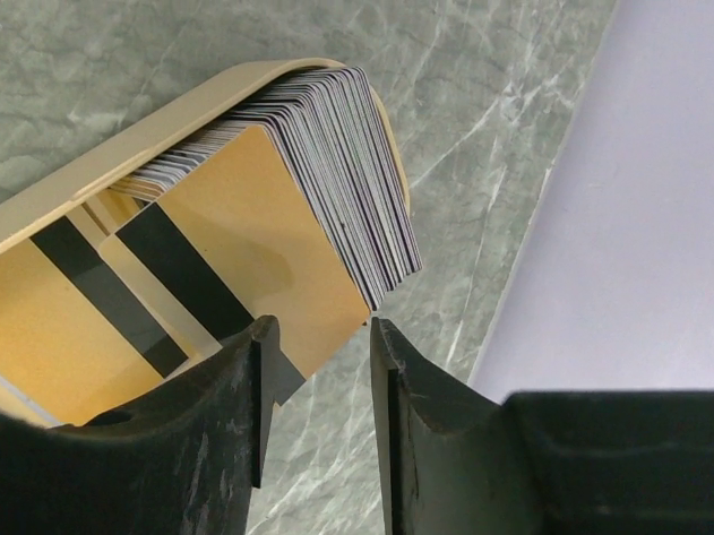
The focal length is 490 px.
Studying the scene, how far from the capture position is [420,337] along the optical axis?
322 mm

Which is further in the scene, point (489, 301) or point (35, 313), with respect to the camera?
point (489, 301)

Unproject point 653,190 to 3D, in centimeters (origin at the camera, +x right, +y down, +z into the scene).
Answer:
(22.3, -5.8, 37.4)

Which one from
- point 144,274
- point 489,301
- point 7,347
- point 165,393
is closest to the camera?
point 165,393

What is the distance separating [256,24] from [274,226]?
0.091 meters

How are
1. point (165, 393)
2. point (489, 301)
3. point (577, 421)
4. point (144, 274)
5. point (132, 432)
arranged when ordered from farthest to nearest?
point (489, 301) > point (144, 274) > point (165, 393) > point (132, 432) > point (577, 421)

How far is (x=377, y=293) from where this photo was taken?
18.3 centimetres

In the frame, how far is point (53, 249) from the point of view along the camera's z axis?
0.515 feet

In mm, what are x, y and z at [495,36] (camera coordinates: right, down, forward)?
(79, -132, 281)

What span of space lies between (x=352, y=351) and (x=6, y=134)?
0.637 ft

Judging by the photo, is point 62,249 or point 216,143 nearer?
point 216,143

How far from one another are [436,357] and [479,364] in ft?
0.296

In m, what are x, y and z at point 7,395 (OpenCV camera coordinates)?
(-0.118, 0.043, 0.161)

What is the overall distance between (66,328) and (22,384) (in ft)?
0.077

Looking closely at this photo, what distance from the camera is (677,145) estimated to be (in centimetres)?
36.8

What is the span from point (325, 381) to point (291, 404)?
0.93 inches

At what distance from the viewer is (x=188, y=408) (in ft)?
0.261

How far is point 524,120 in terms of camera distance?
32.6cm

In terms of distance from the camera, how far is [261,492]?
0.267 meters

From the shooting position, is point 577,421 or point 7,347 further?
point 7,347

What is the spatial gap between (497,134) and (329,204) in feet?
0.630

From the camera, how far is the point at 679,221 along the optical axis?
1.174 feet

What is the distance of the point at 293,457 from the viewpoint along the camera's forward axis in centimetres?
27.6
